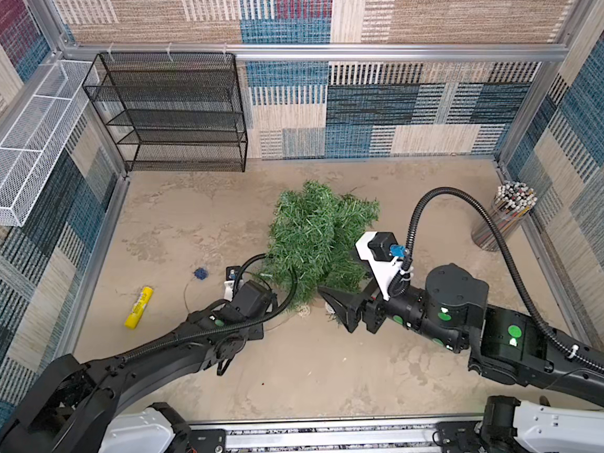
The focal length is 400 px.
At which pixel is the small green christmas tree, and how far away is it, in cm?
(315, 228), 64.1 cm
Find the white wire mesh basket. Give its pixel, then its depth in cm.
(3, 195), 70.9 cm
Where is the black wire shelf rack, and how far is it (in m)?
(161, 111), 1.131 m
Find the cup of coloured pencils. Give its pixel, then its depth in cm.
(509, 203), 89.7 cm
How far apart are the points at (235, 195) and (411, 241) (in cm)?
72.9
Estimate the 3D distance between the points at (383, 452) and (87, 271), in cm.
83.7
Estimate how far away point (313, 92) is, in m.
1.097
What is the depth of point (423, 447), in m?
0.766
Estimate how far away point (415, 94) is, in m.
1.105
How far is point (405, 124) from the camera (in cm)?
118.3
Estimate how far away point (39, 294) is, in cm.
87.2
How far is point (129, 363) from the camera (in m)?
0.492
